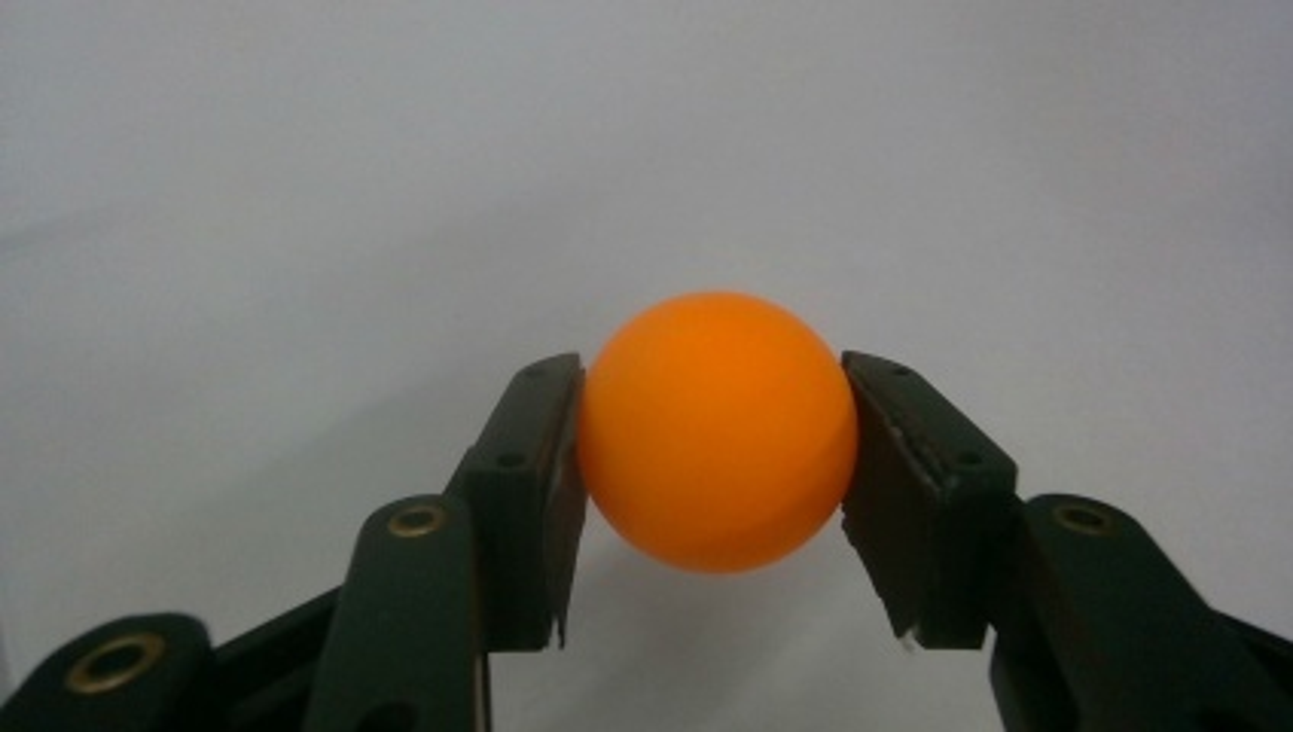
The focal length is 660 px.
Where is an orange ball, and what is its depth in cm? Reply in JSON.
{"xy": [715, 443], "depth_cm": 7.2}
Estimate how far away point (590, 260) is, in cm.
18.8
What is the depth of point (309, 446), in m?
0.15
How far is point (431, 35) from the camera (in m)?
0.23
